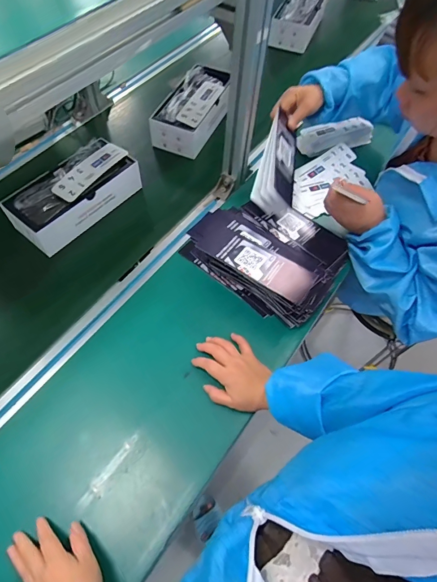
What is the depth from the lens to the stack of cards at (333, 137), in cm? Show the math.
Edges: (296, 145), (373, 127)
Real size parallel to the image plane ≈ 19.4 cm
Apparent size = √((373 − 296)² + (145 − 127)²) = 79 px
Focal length ≈ 360 px
Depth = focal length × real size / apparent size = 360 × 19.4 / 79 = 88.4 cm
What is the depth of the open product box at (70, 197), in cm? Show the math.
Edges: (20, 233), (128, 153)
Real size parallel to the image plane ≈ 28.0 cm
Apparent size = √((128 − 20)² + (233 − 153)²) = 134 px
Depth = focal length × real size / apparent size = 360 × 28.0 / 134 = 75.2 cm
